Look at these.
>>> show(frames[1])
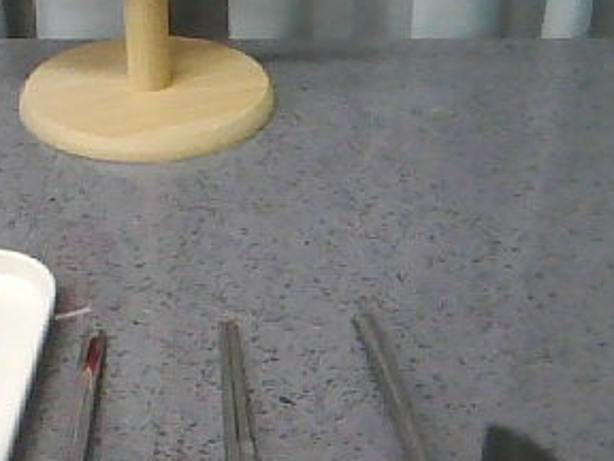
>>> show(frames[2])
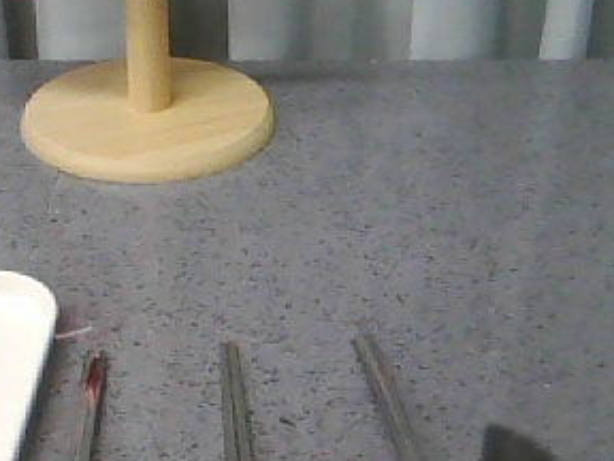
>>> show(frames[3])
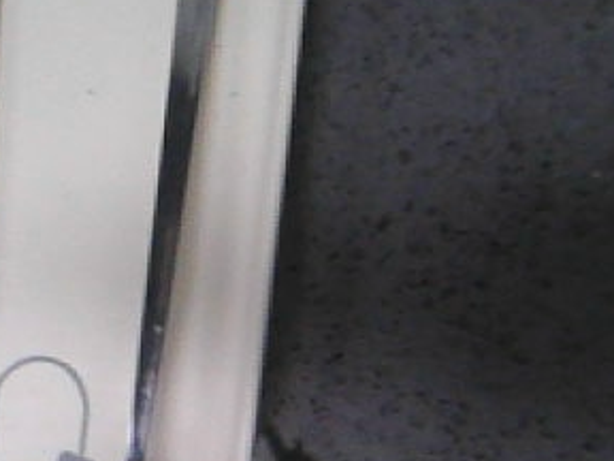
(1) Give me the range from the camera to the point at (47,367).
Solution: 24.2 cm
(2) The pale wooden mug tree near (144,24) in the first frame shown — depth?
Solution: 59.2 cm
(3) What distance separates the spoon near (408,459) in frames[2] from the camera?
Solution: 38.8 cm
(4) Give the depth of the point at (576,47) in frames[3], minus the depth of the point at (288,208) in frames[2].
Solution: -29.9 cm
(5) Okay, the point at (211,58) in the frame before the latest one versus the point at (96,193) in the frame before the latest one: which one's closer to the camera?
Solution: The point at (96,193) in the frame before the latest one
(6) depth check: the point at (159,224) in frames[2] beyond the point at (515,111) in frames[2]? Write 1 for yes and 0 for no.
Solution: 0
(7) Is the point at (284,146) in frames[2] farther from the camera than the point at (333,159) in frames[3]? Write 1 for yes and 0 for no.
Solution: 1
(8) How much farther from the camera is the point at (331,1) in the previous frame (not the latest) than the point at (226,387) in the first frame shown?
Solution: 30.1 cm
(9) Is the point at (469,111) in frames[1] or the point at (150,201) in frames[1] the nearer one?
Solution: The point at (150,201) in frames[1]
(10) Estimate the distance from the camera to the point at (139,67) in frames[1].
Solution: 60.4 cm
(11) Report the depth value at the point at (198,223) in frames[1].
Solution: 50.9 cm
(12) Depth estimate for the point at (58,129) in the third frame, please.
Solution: 24.0 cm
